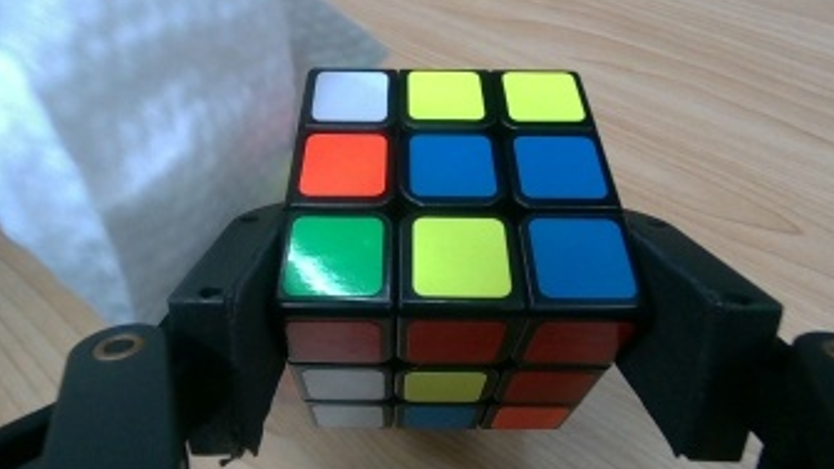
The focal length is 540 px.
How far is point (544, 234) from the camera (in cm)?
7.5
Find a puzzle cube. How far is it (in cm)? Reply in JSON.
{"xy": [460, 296], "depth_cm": 6.9}
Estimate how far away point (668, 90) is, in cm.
22.8
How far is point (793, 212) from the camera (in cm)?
18.4
